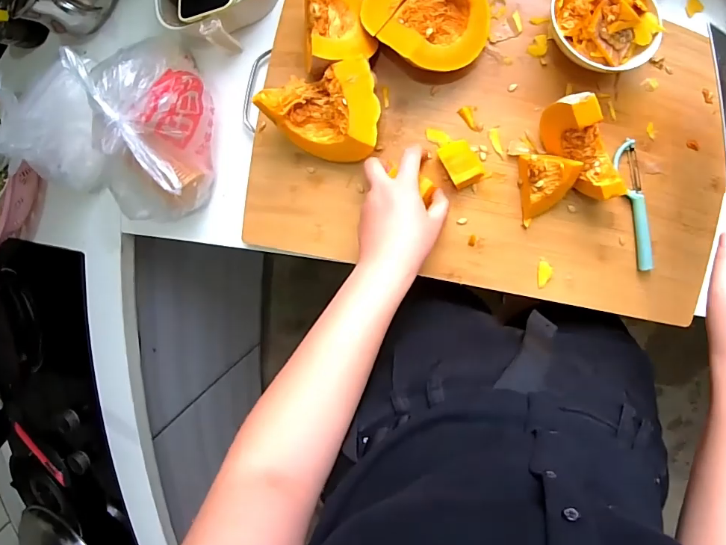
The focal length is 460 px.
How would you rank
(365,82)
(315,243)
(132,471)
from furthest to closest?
(132,471)
(315,243)
(365,82)

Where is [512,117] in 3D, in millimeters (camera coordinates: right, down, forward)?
(155, -169, 455)

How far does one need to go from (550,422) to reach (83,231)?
2.195ft

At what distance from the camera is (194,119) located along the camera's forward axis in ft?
1.571

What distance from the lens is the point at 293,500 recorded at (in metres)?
0.306

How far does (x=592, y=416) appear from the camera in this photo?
12.57 inches

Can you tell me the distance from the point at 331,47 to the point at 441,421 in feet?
1.156

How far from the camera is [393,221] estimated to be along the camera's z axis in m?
0.413

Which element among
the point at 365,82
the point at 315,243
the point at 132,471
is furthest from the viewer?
the point at 132,471

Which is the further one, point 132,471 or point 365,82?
point 132,471

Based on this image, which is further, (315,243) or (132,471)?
(132,471)

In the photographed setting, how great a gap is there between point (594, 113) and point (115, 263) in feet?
2.078

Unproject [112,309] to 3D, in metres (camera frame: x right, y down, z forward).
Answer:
(-0.386, 0.050, 0.626)

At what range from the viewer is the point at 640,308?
45.8cm

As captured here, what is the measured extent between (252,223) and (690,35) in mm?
569

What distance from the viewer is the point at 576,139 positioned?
0.396 meters

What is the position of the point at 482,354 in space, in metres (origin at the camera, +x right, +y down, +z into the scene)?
(0.100, 0.070, 0.375)

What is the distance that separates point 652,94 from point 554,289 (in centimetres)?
25.7

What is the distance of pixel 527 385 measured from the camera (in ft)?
1.086

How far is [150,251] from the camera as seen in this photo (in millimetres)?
734

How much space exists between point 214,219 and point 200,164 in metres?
0.090

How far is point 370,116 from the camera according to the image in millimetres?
434
